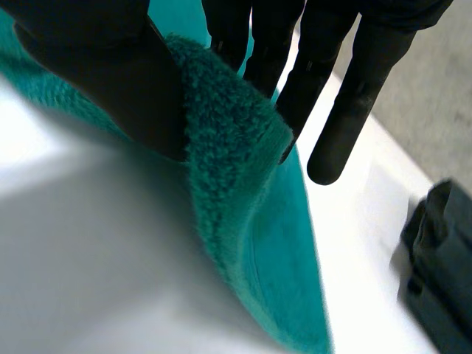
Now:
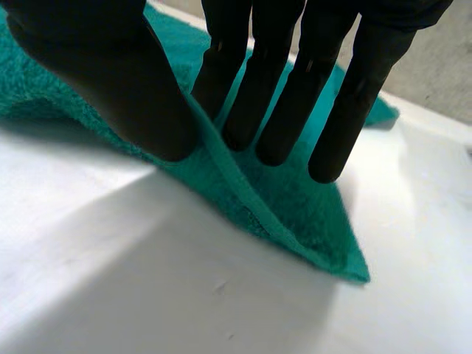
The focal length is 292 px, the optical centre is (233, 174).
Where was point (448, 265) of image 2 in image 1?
[344, 273]
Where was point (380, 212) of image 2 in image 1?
[320, 226]
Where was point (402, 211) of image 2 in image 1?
[335, 230]
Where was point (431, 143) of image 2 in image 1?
[386, 185]
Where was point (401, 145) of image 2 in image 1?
[362, 180]
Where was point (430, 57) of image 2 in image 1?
[425, 111]
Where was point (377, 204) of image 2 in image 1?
[321, 220]
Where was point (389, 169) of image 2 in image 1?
[343, 197]
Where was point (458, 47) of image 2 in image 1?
[449, 112]
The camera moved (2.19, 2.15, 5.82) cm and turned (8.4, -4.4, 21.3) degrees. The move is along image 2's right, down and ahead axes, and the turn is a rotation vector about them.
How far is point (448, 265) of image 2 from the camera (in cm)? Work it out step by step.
Match in image 1: (344, 273)
Lens distortion: small
Corrected for the turn = (344, 273) rotated by (-8.4, 4.4, -21.3) degrees = (417, 270)
Disparity in x = 417 - 448 = -31 px
Pixels from centre = 417 - 233 = 184 px
Depth = (focal length × move right - pixels from centre × move ahead) / disparity = (292 × 2.19 - 184 × 5.82) / (-31) = (639.48 - 1070.88) / (-31) = -431.4 / (-31) = 13.9 cm
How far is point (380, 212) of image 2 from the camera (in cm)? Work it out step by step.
Match in image 1: (320, 226)
Lens distortion: small
Corrected for the turn = (320, 226) rotated by (-8.4, 4.4, -21.3) degrees = (370, 231)
Disparity in y = 231 - 212 = 19 px
Pixels from centre = 231 - 174 = 57 px
Depth = (focal length × move down - pixels from centre × move ahead) / disparity = (292 × 2.15 - 57 × 5.82) / 19 = (627.8 - 331.74) / 19 = 296.06 / 19 = 15.6 cm
